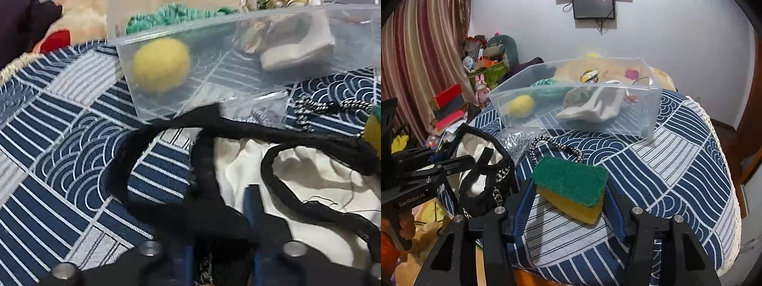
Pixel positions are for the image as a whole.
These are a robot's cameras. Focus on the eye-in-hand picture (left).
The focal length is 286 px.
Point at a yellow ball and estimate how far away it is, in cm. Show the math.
Pixel: (161, 63)
Endpoints: (131, 68), (190, 62)
Size in the image = sqrt((190 - 131)^2 + (68 - 62)^2) = 59 px
Physical size ≈ 3.9 cm
Depth = focal length * physical size / size in the image = 286 * 3.9 / 59 = 18.9 cm
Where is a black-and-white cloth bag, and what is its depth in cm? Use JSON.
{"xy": [297, 176], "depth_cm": 13.8}
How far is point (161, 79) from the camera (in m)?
0.190
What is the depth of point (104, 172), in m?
0.178
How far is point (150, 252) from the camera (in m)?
0.078
